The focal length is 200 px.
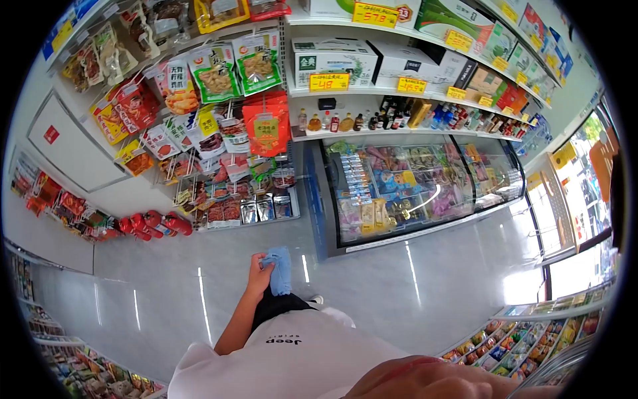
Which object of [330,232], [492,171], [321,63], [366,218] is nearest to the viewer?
[321,63]

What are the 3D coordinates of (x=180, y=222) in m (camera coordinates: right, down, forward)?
(-1.051, 0.164, 1.353)

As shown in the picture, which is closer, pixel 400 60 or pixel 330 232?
pixel 400 60

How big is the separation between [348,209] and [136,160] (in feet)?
3.816

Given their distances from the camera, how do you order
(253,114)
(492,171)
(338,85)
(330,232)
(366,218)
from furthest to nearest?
(492,171)
(366,218)
(330,232)
(253,114)
(338,85)

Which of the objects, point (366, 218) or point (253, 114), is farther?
point (366, 218)

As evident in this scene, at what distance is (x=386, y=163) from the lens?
4.072ft

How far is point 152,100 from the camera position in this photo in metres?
0.604

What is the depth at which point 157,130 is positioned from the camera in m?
0.712

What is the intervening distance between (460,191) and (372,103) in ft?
3.048

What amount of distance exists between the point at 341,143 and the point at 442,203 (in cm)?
78.1

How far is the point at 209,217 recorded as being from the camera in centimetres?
148.7

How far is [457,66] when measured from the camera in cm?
55.2

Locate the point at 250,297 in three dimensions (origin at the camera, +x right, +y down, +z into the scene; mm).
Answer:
(-159, 239, 455)

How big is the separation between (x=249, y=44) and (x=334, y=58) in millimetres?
270

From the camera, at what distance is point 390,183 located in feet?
3.738

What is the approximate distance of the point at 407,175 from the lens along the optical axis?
48.67 inches

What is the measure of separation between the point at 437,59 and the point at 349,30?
0.396 m

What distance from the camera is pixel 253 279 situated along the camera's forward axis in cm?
50.4

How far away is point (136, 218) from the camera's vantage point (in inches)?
45.91

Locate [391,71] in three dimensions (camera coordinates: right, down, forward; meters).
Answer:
(0.291, -0.485, 0.607)

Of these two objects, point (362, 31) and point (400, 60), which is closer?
point (400, 60)

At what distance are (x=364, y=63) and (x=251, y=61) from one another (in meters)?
0.388
